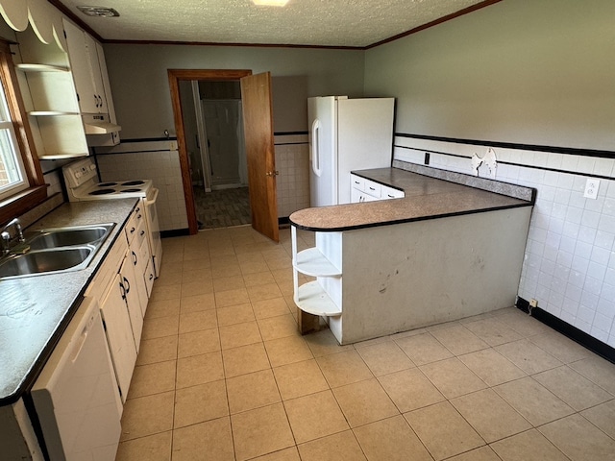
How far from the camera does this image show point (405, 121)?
158 inches

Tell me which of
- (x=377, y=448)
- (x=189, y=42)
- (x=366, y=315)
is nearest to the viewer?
(x=377, y=448)

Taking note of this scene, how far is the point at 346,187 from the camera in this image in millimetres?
4191

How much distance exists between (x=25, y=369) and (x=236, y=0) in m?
2.62

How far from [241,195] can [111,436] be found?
543cm

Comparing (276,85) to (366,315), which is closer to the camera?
(366,315)

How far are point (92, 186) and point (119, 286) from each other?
210 cm

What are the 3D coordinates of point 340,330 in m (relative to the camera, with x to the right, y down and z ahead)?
(0.23, 0.68, 2.44)

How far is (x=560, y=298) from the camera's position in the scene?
251cm

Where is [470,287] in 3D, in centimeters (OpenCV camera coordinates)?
(122, 43, 268)

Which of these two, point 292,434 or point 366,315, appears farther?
point 366,315

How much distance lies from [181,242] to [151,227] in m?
1.04

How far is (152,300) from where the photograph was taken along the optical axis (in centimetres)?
311

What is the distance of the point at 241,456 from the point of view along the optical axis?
1.69 meters

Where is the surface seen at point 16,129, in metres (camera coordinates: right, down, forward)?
(-1.91, -0.67, 2.35)

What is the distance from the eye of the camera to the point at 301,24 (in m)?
3.35

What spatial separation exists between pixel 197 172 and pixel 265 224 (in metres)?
3.68

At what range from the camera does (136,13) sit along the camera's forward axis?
286 cm

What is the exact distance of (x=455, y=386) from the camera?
2.08m

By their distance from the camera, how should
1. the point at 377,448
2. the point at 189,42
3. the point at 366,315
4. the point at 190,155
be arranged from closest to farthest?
the point at 377,448, the point at 366,315, the point at 189,42, the point at 190,155

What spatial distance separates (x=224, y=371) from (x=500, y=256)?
213cm

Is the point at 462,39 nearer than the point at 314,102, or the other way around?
the point at 462,39

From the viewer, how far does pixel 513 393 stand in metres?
2.02
